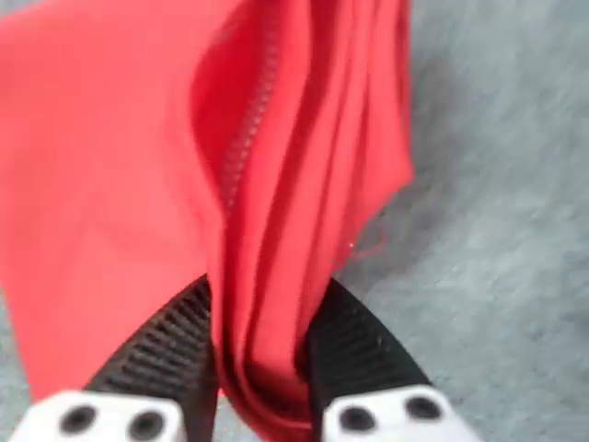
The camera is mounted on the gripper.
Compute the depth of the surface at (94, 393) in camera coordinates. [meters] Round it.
0.08 meters
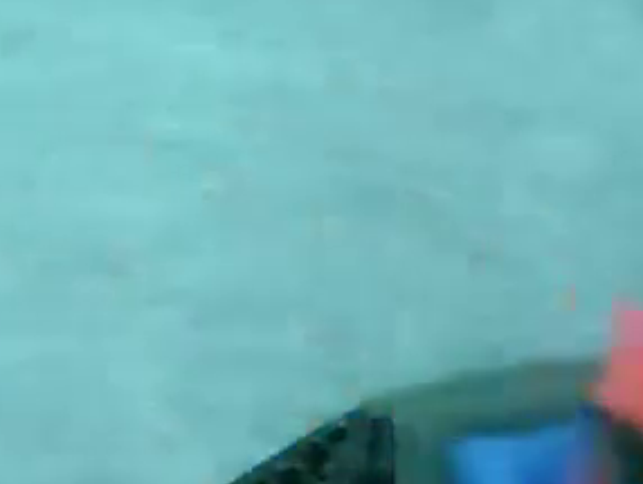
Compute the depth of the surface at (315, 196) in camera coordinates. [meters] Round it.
0.27 meters
